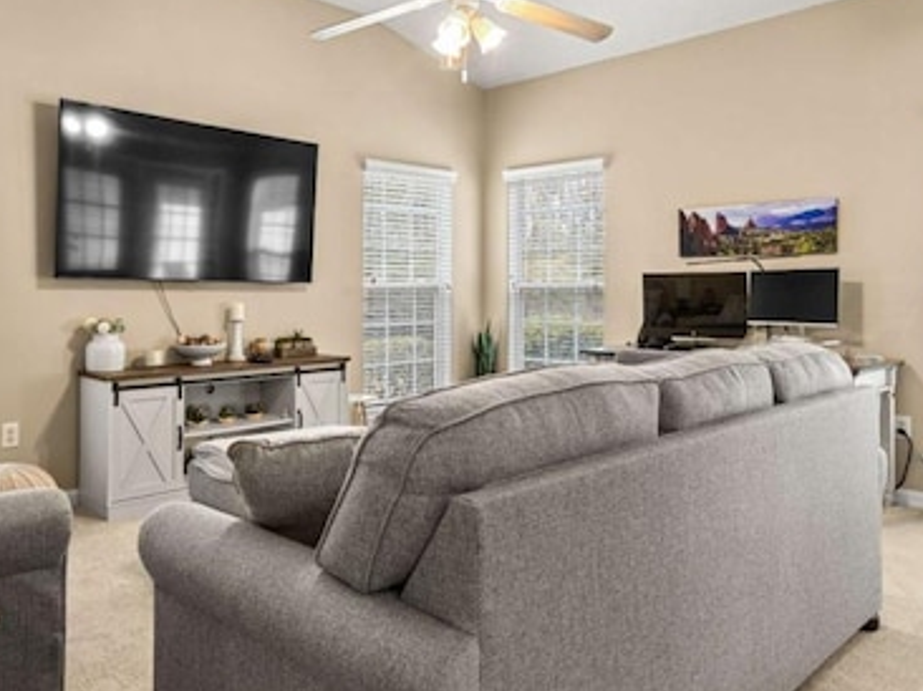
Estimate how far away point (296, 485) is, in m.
1.679
